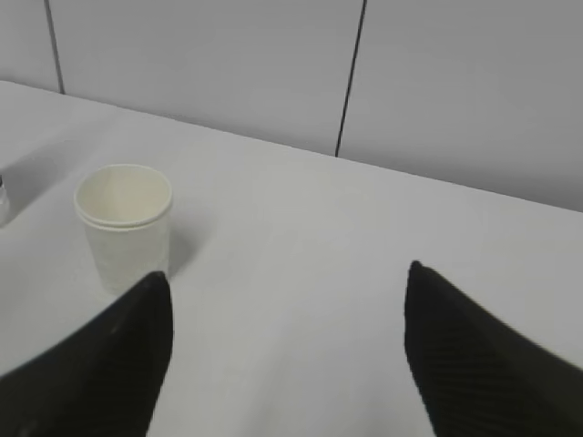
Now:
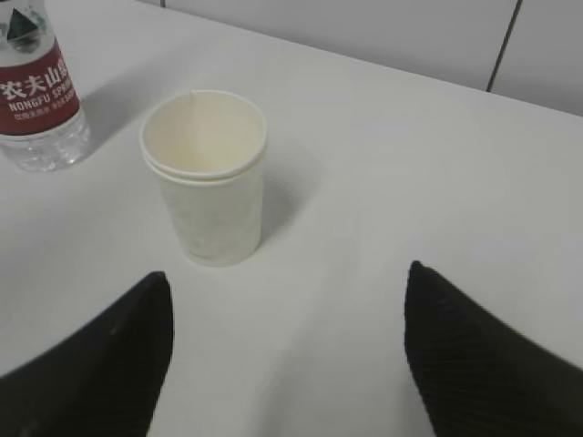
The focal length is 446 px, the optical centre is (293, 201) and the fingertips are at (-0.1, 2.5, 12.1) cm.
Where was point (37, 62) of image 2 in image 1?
out of view
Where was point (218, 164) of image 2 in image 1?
[135, 216]
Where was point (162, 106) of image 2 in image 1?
[89, 176]
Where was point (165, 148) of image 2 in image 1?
[93, 206]
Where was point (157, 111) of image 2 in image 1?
[85, 179]
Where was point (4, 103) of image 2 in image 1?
out of view
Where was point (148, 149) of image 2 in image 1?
[81, 206]
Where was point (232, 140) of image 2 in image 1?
[144, 199]
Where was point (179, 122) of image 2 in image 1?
[103, 186]
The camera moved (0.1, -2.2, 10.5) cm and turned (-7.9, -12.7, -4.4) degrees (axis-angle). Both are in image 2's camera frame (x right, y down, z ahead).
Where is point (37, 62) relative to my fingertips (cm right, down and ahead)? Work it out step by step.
Match in image 1: out of view, so can't triangulate
Depth by eye ≈ 29.0 cm
Right of the camera ≈ -16.4 cm
Down from the camera ≈ -9.0 cm
From the fingertips = (right, down, depth) − fingertips = (-16.4, -9.0, 29.0) − (-0.1, 2.5, 12.1) = (-16.3, -11.5, 16.9) cm
Is that point where the fingertips would close? no
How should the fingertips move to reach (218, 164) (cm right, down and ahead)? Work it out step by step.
Match in image 1: (135, 216)
Lens distortion: small, but the shift is too small to rely on once the turn is undone
Depth by eye ≈ 28.6 cm
Right of the camera = (x − centre x) × depth ÷ focal length = (218 − 293) × 28.6 ÷ 446 = -4.8 cm
Down from the camera = (y − centre y) × depth ÷ focal length = (164 − 201) × 28.6 ÷ 446 = -2.4 cm
From the fingertips = (right, down, depth) − fingertips = (-4.8, -2.4, 28.6) − (-0.1, 2.5, 12.1) = (-4.7, -4.9, 16.5) cm
Is that point where the fingertips would close? no
